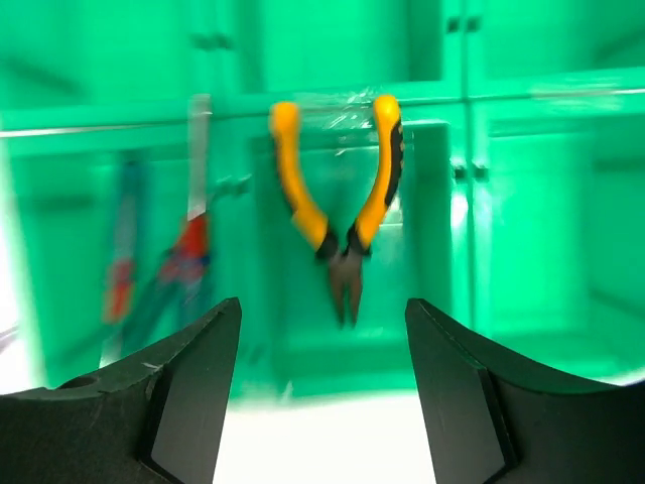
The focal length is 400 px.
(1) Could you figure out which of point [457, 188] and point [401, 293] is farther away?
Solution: Point [401, 293]
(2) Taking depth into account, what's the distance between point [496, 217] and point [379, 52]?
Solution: 13.6 centimeters
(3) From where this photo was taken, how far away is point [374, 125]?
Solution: 19.6 centimeters
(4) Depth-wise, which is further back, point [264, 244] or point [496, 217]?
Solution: Point [496, 217]
